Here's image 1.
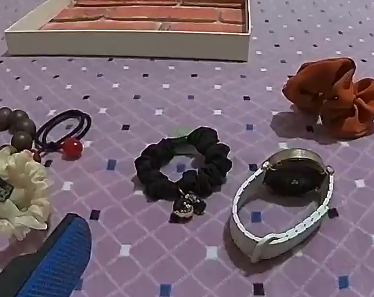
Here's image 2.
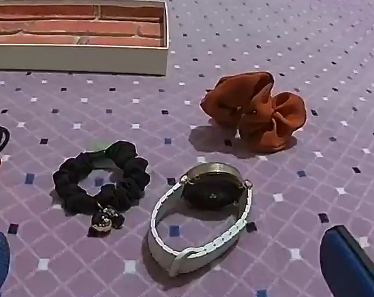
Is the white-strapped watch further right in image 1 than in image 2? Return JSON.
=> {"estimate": "yes"}
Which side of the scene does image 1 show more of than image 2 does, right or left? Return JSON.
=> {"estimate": "left"}
